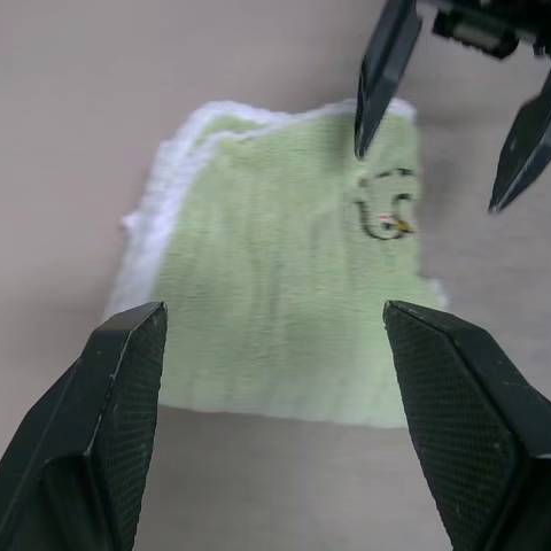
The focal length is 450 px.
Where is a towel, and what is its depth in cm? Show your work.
Location: (274, 241)
Endpoints: (128, 242), (418, 266)
Size in pixels = √((418 − 128)² + (266 − 242)²) = 291 px
Actual size ≈ 12.9 cm
Distance from the camera = focal length × actual size ÷ size in pixels = 450 × 12.9 ÷ 291 = 19.9 cm
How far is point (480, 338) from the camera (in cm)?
7.6
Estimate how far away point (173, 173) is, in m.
0.224
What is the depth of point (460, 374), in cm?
7.1
